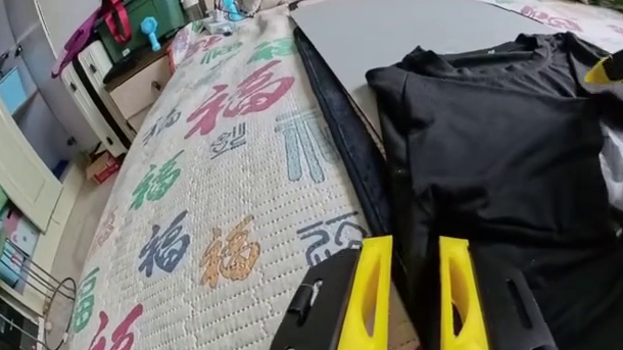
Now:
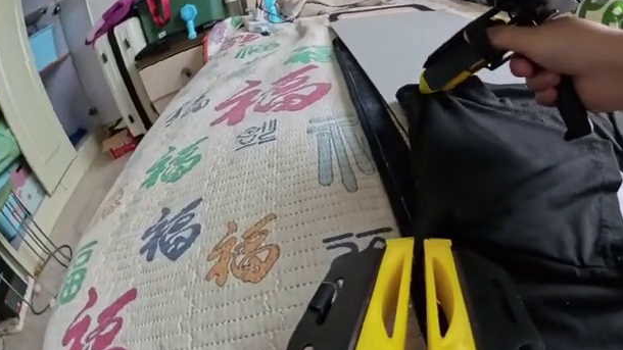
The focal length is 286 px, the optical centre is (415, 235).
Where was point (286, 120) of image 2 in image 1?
[254, 122]
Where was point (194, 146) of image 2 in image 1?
[172, 161]
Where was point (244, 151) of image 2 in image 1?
[219, 159]
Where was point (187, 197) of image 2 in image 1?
[173, 211]
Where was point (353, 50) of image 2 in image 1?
[313, 39]
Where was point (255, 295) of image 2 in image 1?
[244, 290]
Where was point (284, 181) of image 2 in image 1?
[258, 181]
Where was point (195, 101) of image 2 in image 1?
[167, 116]
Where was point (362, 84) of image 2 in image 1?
[322, 73]
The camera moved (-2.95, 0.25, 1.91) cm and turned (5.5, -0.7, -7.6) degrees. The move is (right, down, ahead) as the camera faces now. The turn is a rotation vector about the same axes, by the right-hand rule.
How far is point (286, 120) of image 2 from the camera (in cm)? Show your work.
In image 1: (254, 122)
Lens distortion: too large to triangulate
Estimated depth ≈ 39.5 cm
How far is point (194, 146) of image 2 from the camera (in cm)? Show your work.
In image 1: (172, 161)
Lens distortion: too large to triangulate
Estimated depth ≈ 37.1 cm
